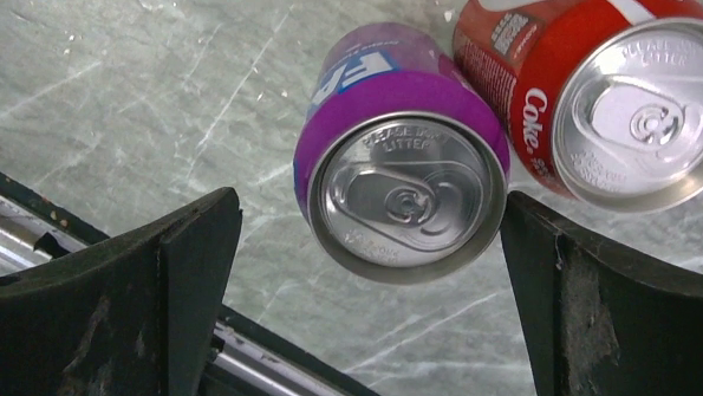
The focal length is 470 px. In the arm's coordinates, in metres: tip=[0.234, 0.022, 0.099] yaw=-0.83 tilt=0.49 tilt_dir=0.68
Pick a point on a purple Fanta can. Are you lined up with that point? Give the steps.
Purple Fanta can: pixel (403, 153)
Where the gripper would land: (377, 193)
Offset right in the image ≈ 0.007 m
Offset up in the image ≈ 0.025 m
Image right, in the arm's axes = (cos(yaw), sin(yaw)) = (cos(-0.83), sin(-0.83)) = (0.675, -0.738)
Image up, in the arm's axes = (-sin(yaw), cos(yaw)) = (0.738, 0.675)
Move = offset right × image right + offset up × image up = 0.007 × (0.675, -0.738) + 0.025 × (0.738, 0.675) = (0.023, 0.012) m
New position = tip + move = (0.234, 0.022) + (0.023, 0.012) = (0.257, 0.034) m
Distance to move = √(0.023² + 0.012²) = 0.026 m
Lined up (within 0.02 m)? 0.026 ≥ 0.02, so no
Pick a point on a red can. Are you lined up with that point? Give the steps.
Red can: pixel (620, 91)
Where the gripper would land: (377, 193)
Offset right in the image ≈ 0.060 m
Offset up in the image ≈ 0.041 m
Image right, in the arm's axes = (cos(yaw), sin(yaw)) = (cos(-0.83), sin(-0.83)) = (0.675, -0.738)
Image up, in the arm's axes = (-sin(yaw), cos(yaw)) = (0.738, 0.675)
Move = offset right × image right + offset up × image up = 0.060 × (0.675, -0.738) + 0.041 × (0.738, 0.675) = (0.071, -0.017) m
New position = tip + move = (0.234, 0.022) + (0.071, -0.017) = (0.305, 0.005) m
Distance to move = √(0.071² + (-0.017)²) = 0.073 m
Lined up (within 0.02 m)? 0.073 ≥ 0.02, so no
